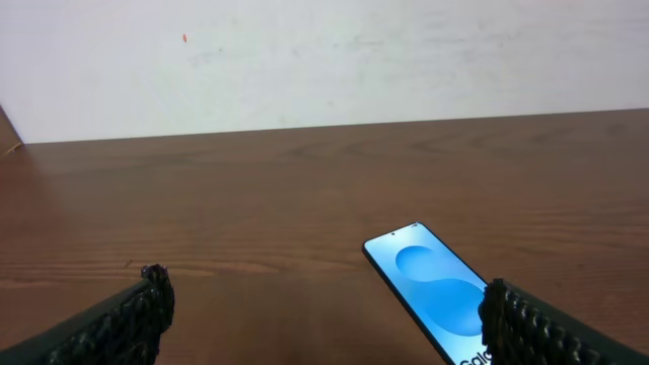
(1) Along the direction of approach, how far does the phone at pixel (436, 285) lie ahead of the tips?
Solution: 14.8 cm
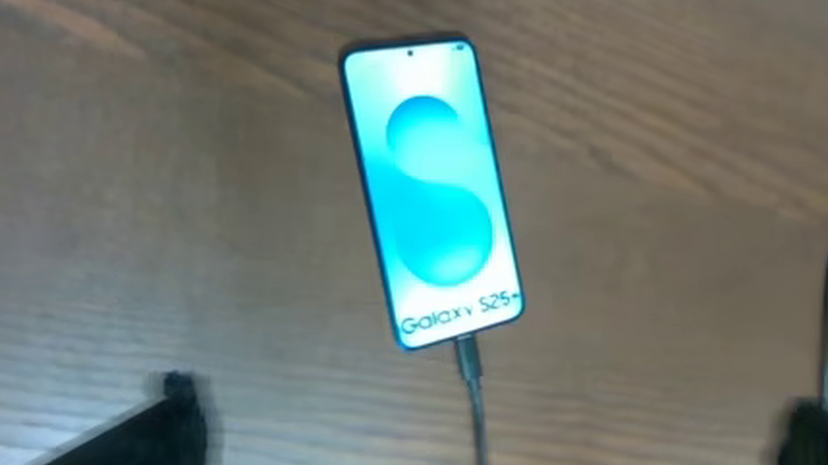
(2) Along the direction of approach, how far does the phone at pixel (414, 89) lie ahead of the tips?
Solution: 25.2 cm
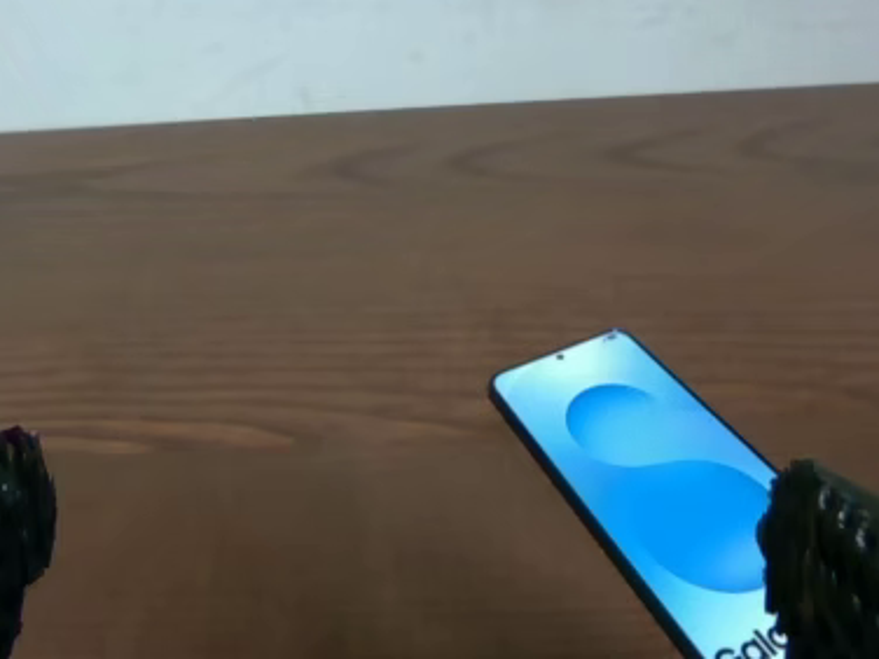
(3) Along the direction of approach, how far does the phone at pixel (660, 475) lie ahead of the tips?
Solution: 14.8 cm
